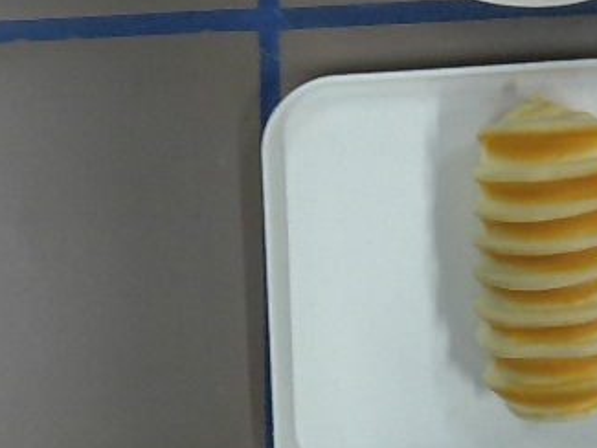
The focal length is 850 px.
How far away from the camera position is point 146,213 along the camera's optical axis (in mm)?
376

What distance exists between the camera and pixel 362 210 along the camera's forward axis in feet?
1.263

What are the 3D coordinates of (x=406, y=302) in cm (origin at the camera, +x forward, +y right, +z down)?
(39.8, 4.9, 3.6)

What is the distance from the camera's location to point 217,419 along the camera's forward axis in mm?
404

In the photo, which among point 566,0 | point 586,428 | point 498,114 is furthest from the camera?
point 586,428

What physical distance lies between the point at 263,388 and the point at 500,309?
0.371 ft

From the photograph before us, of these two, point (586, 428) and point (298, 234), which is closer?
point (298, 234)

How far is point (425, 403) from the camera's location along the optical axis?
16.17 inches

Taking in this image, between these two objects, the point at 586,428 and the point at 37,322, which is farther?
the point at 586,428

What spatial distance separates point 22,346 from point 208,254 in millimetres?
97

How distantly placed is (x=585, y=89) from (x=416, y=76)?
75 millimetres

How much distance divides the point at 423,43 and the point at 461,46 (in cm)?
1.7

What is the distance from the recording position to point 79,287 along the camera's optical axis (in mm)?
381

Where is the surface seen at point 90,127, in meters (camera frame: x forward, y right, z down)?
(0.364, -0.090, -0.042)

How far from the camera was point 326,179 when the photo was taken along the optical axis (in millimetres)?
380

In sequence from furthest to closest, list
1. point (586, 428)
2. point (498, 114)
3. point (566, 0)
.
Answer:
point (586, 428) → point (498, 114) → point (566, 0)

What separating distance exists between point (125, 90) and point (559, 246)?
19.1 cm

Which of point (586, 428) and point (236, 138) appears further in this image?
point (586, 428)

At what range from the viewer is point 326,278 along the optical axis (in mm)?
391

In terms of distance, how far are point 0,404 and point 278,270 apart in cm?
14.6

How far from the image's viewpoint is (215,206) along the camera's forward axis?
1.242 ft

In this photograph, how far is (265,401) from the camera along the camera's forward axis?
0.404 meters

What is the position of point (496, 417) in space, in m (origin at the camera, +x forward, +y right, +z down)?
(0.416, 0.093, 0.092)
